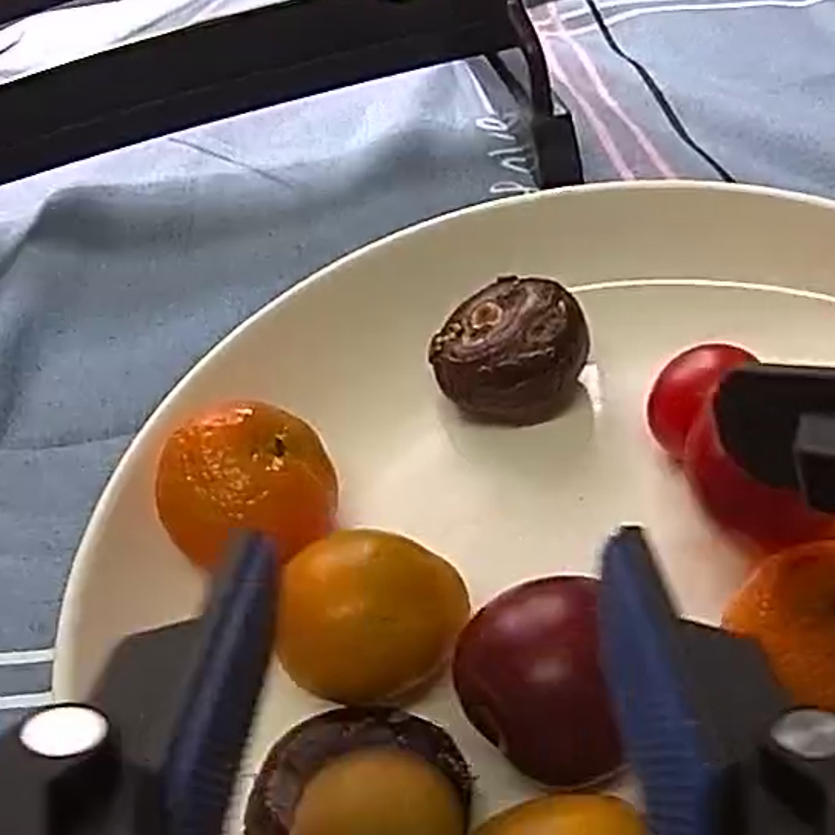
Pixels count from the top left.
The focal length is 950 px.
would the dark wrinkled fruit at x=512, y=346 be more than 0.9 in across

Yes.

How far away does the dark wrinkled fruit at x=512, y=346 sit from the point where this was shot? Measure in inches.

9.4 in.

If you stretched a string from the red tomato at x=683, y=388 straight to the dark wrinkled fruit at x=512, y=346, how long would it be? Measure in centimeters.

About 4.5 cm.

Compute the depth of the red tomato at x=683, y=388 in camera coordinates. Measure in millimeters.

I'd estimate 219 mm.

